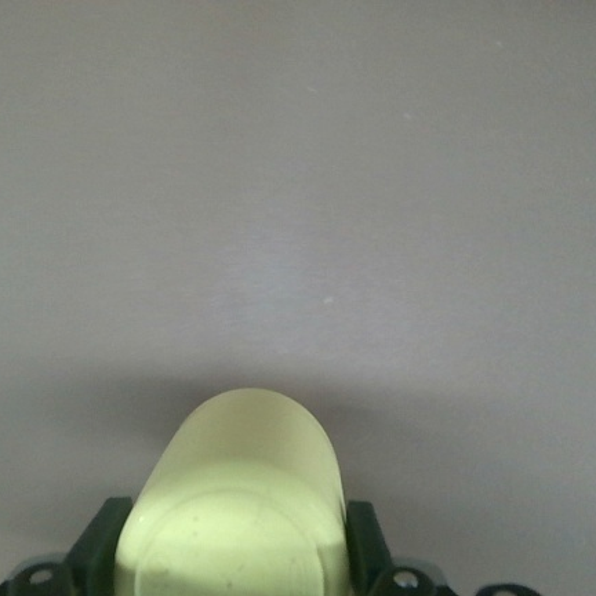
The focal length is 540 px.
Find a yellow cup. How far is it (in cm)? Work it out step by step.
Position in the image: (233, 558)
Edges: (126, 525), (342, 525)
Span in pixels = 342 - 126 = 216 px
Physical span: about 5.3 cm
Distance from the camera = focal length * physical span / span in pixels = 540 * 5.3 / 216 = 13.2 cm
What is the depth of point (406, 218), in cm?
24.8
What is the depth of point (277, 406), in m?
0.200
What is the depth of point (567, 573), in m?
0.239
